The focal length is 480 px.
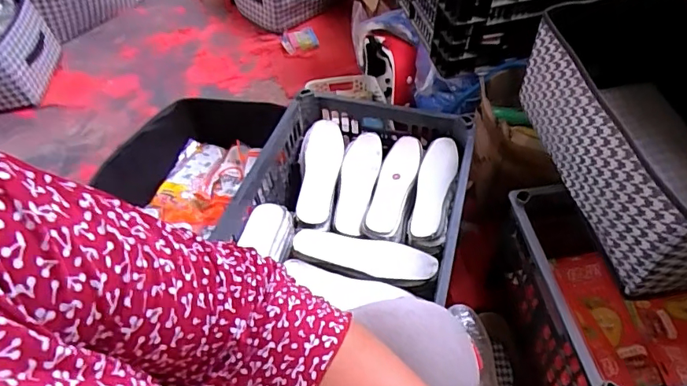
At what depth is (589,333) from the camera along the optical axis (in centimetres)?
77.8

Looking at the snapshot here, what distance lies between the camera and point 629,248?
586 mm

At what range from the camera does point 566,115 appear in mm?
674

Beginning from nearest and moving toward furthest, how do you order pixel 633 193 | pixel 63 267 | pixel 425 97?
pixel 63 267
pixel 633 193
pixel 425 97

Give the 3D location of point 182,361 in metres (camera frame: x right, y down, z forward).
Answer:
(-0.096, 0.102, 0.304)

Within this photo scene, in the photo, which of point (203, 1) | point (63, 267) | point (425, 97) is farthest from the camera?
point (203, 1)

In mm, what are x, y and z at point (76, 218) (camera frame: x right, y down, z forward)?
(-128, 12, 249)

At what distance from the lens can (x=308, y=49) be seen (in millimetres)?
1566

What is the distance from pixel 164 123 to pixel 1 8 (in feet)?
2.613

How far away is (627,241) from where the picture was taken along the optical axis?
1.916ft

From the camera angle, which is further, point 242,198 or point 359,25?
point 359,25

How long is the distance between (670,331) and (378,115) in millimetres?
640

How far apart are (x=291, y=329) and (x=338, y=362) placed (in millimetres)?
38

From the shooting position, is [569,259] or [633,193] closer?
[633,193]

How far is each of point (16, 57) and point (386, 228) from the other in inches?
49.47

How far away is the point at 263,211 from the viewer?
81.2 centimetres

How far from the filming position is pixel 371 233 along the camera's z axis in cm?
79.2

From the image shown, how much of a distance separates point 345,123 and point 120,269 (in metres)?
0.906

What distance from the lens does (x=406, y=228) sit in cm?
80.2

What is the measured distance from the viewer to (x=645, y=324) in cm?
77.1

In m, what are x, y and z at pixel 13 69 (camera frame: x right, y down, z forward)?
(-0.898, -0.342, 1.419)

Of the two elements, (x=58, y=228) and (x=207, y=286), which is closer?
(x=58, y=228)

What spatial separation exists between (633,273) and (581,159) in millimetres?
169
